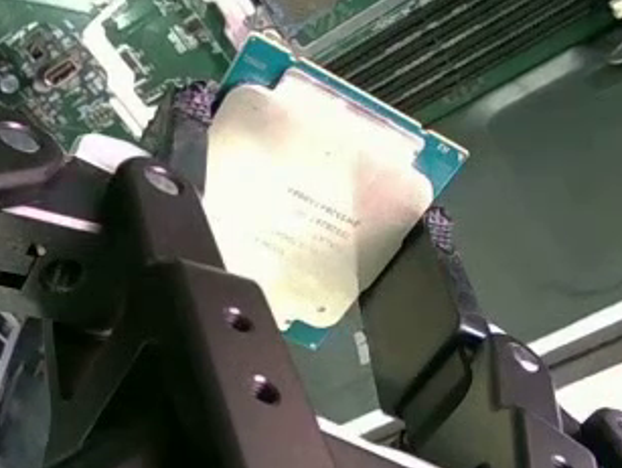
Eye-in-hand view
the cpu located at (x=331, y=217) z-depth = 0.149m
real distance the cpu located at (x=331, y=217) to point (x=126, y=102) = 0.143m
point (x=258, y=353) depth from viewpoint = 0.084m
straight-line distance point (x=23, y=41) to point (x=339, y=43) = 0.125m
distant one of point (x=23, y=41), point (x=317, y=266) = point (x=23, y=41)
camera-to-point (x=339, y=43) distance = 0.319m
